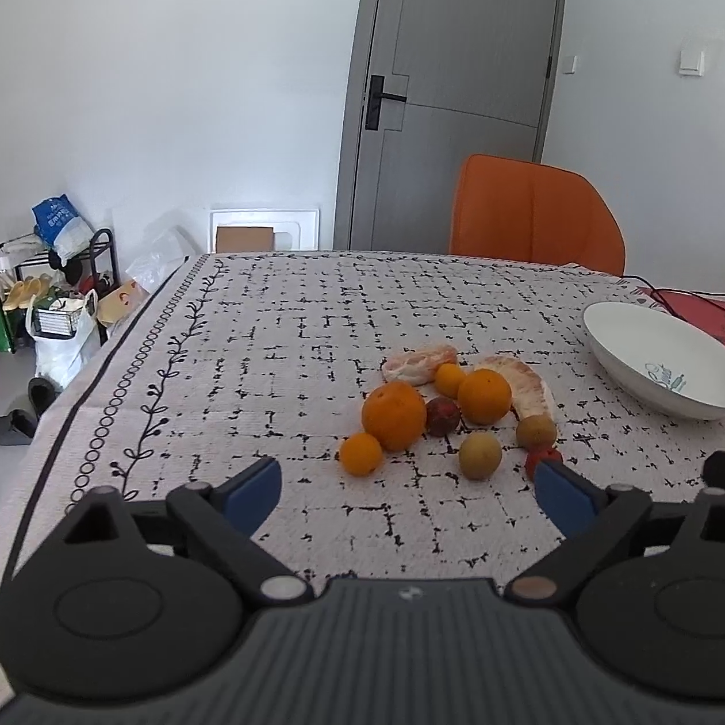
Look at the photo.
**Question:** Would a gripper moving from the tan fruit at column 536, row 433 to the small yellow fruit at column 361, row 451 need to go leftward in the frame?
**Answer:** yes

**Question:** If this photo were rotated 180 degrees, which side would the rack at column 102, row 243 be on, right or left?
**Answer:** right

